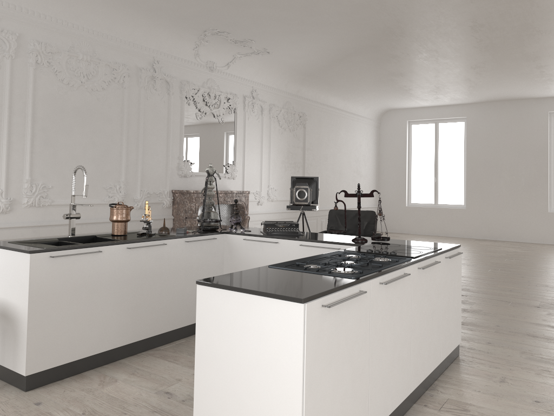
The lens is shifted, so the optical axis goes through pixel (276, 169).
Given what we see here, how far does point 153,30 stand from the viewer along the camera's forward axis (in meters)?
7.42

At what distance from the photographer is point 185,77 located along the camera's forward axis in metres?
8.20

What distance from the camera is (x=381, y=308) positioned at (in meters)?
2.50

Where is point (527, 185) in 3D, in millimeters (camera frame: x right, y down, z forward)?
(6669, 421, 12746)

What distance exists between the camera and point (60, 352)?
10.5 feet

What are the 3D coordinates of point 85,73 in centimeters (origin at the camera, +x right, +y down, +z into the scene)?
(-264, -133, 660)

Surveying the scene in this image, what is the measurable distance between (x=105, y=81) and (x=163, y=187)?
1.90m

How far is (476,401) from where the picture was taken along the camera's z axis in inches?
119

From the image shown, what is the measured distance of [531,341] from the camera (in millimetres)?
4252

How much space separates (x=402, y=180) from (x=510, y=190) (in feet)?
9.99

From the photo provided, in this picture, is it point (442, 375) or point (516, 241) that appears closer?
point (442, 375)

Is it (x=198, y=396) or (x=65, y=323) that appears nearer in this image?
(x=198, y=396)

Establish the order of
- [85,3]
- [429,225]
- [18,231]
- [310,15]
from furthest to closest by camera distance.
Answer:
[429,225], [310,15], [85,3], [18,231]

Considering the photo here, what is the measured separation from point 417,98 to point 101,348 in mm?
11376

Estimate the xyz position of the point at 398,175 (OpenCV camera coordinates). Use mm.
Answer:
(3765, 171, 14760)

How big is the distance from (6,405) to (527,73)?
10560 millimetres

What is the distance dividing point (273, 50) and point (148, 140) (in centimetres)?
286

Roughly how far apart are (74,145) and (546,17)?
685 centimetres

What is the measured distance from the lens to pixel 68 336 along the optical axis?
325 centimetres

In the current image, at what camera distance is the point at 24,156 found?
19.4ft

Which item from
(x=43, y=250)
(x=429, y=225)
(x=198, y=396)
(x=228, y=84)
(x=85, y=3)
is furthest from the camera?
(x=429, y=225)

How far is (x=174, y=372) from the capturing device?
133 inches

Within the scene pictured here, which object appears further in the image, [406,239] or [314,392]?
[406,239]
